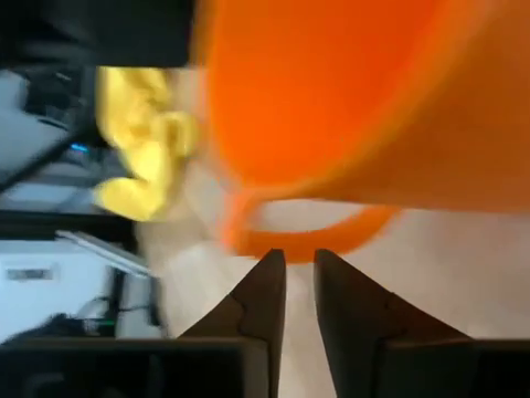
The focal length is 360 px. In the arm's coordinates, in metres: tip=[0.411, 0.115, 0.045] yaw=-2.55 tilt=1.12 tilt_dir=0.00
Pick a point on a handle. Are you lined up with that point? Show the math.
Handle: pixel (345, 236)
Where the gripper would land if lowered vertically: (427, 263)
Offset right in the picture ~ -0.011 m
Offset up in the picture ~ 0.009 m
Picture right, in the arm's axes = (cos(yaw), sin(yaw)) = (cos(-2.55), sin(-2.55)) = (-0.830, -0.558)
Picture up, in the arm's axes = (-sin(yaw), cos(yaw)) = (0.558, -0.830)
Move = offset right * picture right + offset up * picture up = -0.011 * (-0.830, -0.558) + 0.009 * (0.558, -0.830) = (0.014, -0.001) m
Target = tip + move = (0.411, 0.115) + (0.014, -0.001) = (0.425, 0.114) m
Length of the move = sqrt(0.014**2 + (-0.001)**2) = 0.014 m
Lined up (within 0.02 m)? 0.014 < 0.02, so yes
